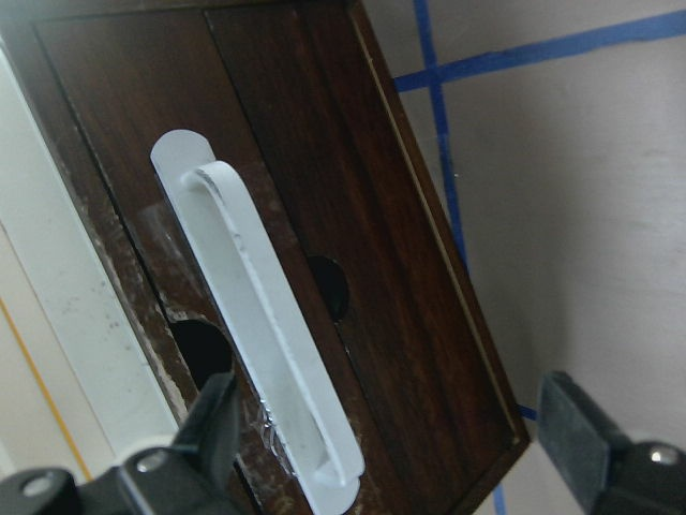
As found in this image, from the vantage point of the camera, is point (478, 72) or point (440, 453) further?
point (440, 453)

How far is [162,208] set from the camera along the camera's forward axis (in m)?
0.228

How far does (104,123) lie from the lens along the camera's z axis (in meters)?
0.219

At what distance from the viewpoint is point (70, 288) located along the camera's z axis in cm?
20.7

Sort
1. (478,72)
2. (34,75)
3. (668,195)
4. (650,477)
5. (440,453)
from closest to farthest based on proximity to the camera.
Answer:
(650,477), (34,75), (668,195), (478,72), (440,453)

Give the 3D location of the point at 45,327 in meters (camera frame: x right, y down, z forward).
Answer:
(-0.123, 0.029, 0.201)

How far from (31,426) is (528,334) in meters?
0.274

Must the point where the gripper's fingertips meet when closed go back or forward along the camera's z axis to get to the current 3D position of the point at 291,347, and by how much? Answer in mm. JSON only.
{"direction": "forward", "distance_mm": 59}

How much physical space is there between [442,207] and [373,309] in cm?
8.9

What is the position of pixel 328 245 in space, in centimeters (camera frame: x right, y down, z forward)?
(-1.3, -0.6, 28.0)

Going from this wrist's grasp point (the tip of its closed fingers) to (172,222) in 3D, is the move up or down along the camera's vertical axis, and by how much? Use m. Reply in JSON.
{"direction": "up", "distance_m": 0.054}

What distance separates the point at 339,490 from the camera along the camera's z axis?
0.253 metres

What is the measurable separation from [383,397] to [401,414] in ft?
0.057

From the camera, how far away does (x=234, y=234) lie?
0.212 meters

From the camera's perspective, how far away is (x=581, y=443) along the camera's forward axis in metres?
0.116

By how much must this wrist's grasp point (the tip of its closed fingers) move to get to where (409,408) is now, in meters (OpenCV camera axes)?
(0.023, 0.052, 0.138)

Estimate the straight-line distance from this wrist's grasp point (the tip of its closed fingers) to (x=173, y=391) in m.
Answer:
0.111

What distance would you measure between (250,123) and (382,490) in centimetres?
21.1

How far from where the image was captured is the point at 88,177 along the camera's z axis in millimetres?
212

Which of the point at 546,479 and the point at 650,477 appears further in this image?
the point at 546,479

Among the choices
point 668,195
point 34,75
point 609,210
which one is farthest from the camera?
point 609,210

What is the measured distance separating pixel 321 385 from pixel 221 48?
17.6cm

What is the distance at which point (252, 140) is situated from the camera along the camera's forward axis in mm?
261

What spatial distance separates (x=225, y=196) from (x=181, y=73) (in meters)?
0.077

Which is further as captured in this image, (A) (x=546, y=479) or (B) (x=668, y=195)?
(A) (x=546, y=479)

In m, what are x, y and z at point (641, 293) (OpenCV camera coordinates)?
(0.152, 0.020, 0.263)

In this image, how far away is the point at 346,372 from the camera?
0.275 meters
